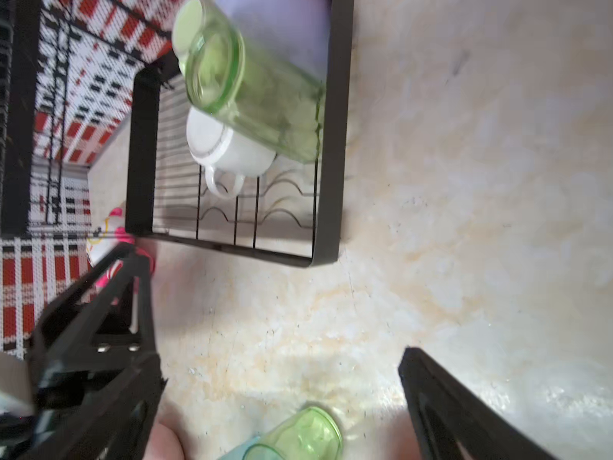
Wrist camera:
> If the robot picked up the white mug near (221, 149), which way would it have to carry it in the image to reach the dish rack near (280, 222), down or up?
down
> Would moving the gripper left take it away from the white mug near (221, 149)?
no
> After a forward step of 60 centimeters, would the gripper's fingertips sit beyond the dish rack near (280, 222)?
yes
